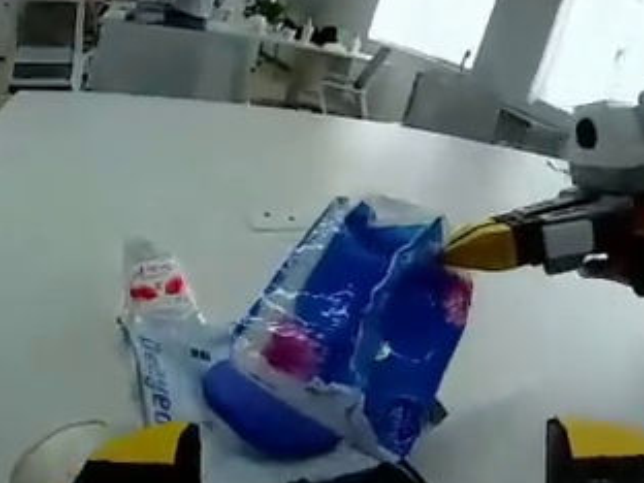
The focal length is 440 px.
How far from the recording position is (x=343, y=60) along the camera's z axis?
3.592 meters

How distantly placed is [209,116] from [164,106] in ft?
0.377

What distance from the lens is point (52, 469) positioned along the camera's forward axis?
162 mm

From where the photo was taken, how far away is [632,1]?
1.902 m

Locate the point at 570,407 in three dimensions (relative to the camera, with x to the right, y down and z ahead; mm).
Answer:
(247, 171, 365)

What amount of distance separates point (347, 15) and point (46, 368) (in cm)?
542.3

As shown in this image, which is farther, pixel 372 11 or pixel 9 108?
pixel 372 11

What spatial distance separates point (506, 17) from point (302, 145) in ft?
9.272

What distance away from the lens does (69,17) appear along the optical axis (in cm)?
183.3

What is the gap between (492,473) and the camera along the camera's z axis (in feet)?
0.939

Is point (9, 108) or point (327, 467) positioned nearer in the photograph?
point (327, 467)

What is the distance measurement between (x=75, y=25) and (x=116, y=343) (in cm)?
230.9

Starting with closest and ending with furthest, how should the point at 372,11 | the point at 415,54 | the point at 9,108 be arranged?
the point at 9,108
the point at 415,54
the point at 372,11

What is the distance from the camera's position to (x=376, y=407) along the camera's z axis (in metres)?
0.200

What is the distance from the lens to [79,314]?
33.4cm

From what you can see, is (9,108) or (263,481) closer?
(263,481)

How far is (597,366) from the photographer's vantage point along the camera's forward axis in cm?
43.5

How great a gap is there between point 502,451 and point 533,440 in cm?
3.9

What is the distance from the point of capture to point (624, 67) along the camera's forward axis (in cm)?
205.1

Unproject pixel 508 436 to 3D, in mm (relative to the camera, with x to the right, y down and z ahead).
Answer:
(157, 171, 324)

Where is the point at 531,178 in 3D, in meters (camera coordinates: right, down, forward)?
(0.617, -0.188, 1.174)

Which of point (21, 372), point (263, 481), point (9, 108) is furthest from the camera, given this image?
point (9, 108)

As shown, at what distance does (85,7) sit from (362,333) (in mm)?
2589
